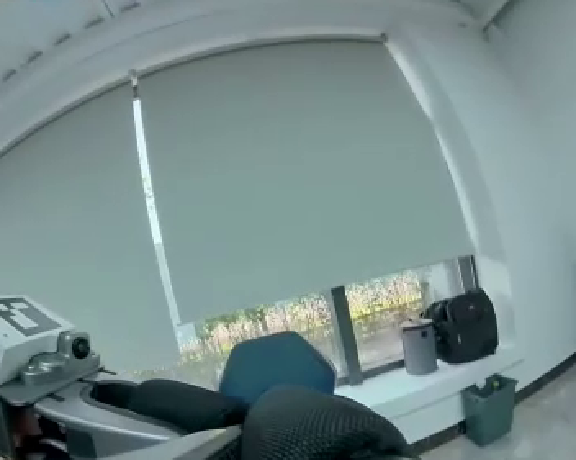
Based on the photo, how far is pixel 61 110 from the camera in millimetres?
1430

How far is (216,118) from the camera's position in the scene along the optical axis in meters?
1.51

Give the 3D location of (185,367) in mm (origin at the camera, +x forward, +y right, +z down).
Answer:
(1273, -638, 834)

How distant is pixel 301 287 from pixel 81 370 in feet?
3.91

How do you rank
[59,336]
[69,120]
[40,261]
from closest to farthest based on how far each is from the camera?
[59,336] < [40,261] < [69,120]

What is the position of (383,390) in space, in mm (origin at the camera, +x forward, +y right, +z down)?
(1078, 536, 804)

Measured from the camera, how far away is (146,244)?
1259mm

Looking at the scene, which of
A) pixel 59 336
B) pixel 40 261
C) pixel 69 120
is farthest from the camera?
pixel 69 120

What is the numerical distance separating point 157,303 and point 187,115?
1178 millimetres

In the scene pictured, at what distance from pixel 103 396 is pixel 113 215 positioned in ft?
4.81

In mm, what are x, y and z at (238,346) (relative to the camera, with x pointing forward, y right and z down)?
(944, -209, 488)

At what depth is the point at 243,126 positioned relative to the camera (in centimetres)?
151.1

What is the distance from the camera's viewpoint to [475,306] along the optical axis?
4.124 ft

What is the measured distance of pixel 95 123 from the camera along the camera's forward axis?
4.736ft

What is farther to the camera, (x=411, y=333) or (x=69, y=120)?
(x=69, y=120)

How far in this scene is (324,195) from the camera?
56.96 inches

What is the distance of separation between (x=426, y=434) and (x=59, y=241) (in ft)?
8.13

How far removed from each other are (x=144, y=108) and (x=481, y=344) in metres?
2.52

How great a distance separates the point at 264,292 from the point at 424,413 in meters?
1.09

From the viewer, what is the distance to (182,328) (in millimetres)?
1199

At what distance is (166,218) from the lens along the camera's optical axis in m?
1.31

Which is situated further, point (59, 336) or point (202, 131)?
point (202, 131)

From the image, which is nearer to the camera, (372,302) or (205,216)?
(205,216)
